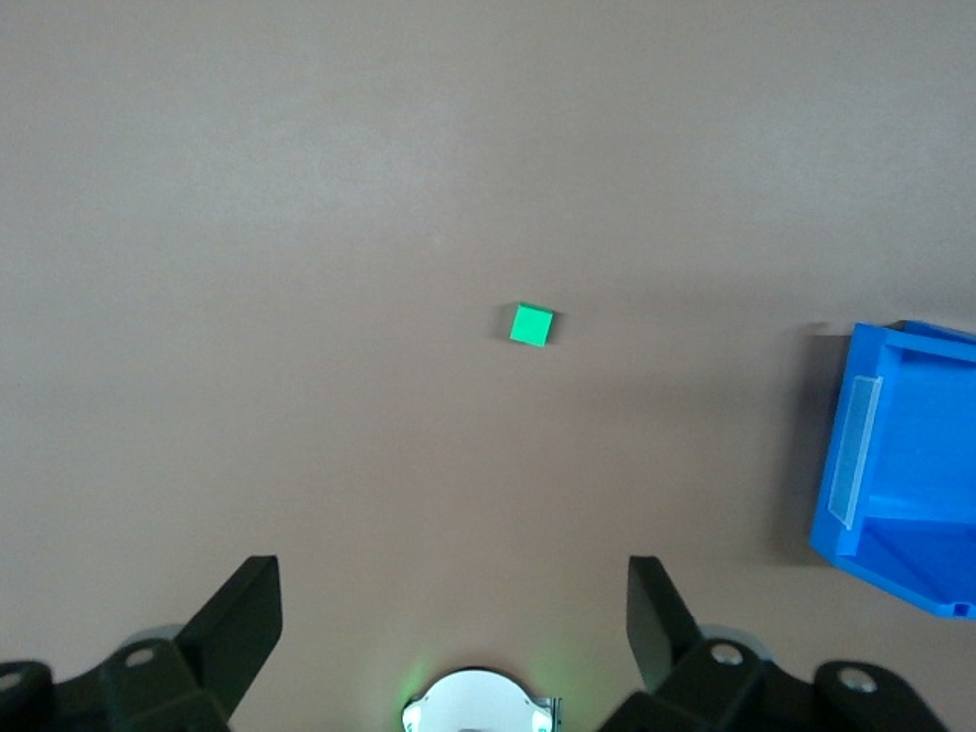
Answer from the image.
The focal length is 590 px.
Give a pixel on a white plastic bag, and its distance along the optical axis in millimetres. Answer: I don't see any white plastic bag in this image.
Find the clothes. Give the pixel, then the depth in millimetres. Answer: I don't see the clothes anywhere in the frame.
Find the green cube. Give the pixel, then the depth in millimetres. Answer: (532, 324), 579 mm
